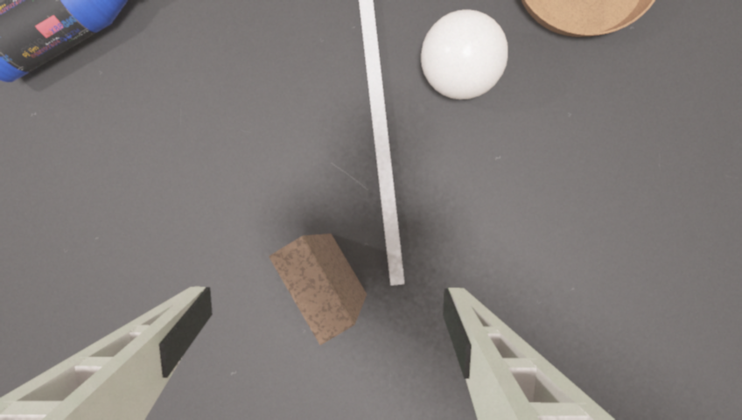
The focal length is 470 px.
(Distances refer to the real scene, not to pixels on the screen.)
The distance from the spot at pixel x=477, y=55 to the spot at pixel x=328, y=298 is 173 mm.
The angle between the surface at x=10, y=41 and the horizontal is 37 degrees.
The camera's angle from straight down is 3 degrees.
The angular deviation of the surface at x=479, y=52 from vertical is 69 degrees.
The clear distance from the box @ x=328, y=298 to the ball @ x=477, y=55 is 123 mm.
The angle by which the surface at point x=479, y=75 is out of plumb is 41 degrees.
